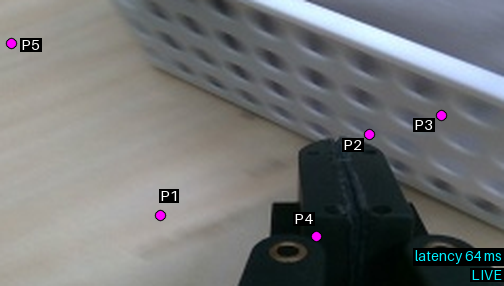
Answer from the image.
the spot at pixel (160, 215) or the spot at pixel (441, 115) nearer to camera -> The spot at pixel (441, 115)
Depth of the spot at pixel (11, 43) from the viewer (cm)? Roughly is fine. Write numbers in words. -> Twenty-one centimetres
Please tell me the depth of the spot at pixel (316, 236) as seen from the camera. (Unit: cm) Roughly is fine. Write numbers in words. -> Eight centimetres
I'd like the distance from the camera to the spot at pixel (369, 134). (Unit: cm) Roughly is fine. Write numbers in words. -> Fourteen centimetres
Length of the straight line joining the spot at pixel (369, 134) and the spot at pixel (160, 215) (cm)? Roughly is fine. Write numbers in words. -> Eight centimetres
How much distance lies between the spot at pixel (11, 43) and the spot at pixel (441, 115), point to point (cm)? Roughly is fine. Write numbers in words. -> Nineteen centimetres
